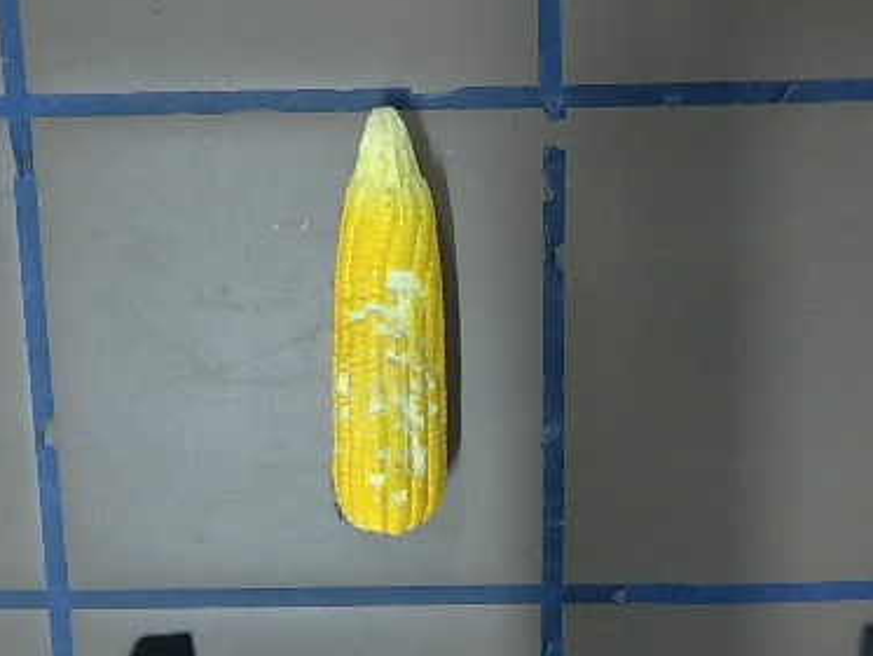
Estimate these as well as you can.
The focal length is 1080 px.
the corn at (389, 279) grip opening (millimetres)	46
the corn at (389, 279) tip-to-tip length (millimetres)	186
